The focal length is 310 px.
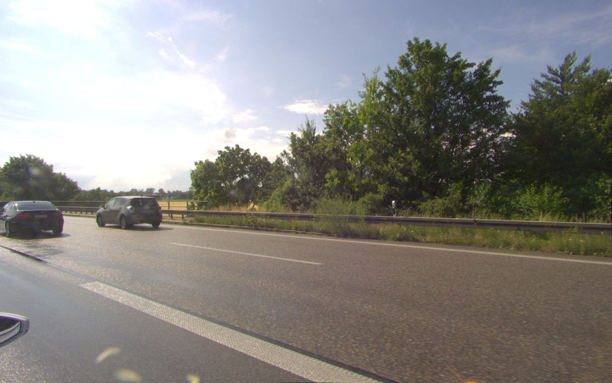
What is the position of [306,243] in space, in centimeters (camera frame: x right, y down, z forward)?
(0, 148, 1037)

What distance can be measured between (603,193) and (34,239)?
2085 centimetres

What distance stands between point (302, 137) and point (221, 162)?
1342 cm

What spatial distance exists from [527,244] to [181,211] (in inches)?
724

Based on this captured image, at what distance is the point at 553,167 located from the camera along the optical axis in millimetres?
13858

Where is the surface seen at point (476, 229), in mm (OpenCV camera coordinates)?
(5645, 1045, 10417)

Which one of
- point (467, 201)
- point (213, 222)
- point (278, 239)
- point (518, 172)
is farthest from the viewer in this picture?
point (213, 222)

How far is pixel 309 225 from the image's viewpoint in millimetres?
13978

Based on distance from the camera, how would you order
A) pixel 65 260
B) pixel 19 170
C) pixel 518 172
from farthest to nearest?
pixel 19 170 > pixel 518 172 > pixel 65 260

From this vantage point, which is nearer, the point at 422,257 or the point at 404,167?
the point at 422,257

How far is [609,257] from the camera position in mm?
8134

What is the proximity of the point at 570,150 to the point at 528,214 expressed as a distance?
13.4ft

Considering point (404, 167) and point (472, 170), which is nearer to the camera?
point (472, 170)

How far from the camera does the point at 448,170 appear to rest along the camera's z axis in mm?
14075

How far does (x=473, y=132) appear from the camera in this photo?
53.5 feet

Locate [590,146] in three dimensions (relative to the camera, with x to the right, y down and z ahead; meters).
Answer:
(11.53, -1.99, 12.72)

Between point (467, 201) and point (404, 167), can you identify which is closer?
point (467, 201)

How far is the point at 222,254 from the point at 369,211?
29.0 feet

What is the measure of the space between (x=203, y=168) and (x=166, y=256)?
2256cm

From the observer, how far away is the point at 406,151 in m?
16.4

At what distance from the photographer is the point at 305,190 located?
1943 centimetres

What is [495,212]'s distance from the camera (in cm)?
1241

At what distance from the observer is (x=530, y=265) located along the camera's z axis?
22.4 feet
